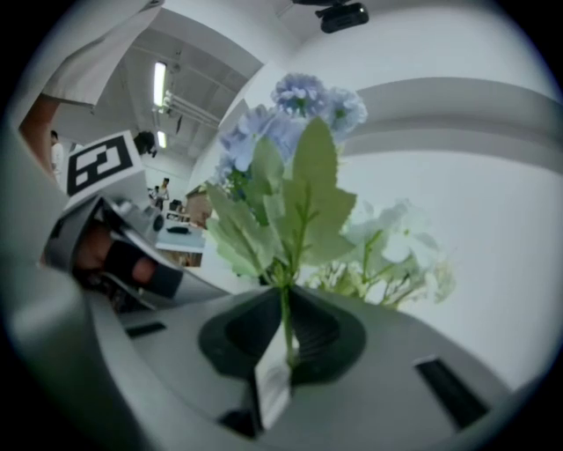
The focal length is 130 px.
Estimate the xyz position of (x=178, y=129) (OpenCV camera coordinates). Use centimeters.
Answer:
(-291.0, -259.9, 269.9)

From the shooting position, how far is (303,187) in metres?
0.10

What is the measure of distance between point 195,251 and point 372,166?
1161 millimetres

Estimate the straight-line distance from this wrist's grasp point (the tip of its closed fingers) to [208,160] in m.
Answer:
2.63

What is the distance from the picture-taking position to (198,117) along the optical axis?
218.3 cm

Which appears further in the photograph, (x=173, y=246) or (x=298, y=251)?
(x=173, y=246)

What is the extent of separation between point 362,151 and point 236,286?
67.7 cm

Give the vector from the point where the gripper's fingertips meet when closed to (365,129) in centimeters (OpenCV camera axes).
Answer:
(33.9, -42.6, 30.7)

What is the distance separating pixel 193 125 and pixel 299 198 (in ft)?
13.86

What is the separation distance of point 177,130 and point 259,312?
477.8 cm

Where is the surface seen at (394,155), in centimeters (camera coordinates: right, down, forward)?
(37.0, -22.2, 33.3)

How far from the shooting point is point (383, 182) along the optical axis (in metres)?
0.35

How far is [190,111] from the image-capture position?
1.96 m

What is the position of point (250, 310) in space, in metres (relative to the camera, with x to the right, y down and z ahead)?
(-0.018, 0.049, 0.066)

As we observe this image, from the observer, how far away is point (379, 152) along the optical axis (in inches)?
14.59

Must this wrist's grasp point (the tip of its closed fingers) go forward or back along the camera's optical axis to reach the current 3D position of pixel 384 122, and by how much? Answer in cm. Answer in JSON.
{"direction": "forward", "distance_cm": 25.1}

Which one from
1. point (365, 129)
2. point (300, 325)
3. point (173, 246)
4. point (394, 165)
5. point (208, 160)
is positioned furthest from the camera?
point (208, 160)

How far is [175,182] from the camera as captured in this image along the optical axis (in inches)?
152.31

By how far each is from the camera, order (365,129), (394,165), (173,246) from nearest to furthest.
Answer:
(394,165)
(365,129)
(173,246)

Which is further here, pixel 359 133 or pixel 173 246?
pixel 173 246

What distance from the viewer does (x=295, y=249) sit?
0.325ft

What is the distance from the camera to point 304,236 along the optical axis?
0.10 meters

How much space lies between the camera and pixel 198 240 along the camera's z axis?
3.403 ft

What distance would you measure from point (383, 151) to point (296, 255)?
507 millimetres

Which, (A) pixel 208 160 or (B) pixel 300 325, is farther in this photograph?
(A) pixel 208 160

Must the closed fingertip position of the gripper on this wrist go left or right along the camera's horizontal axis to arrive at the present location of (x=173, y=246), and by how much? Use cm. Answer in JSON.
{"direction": "left", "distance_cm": 75.5}

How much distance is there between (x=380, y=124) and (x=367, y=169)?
20.9 centimetres
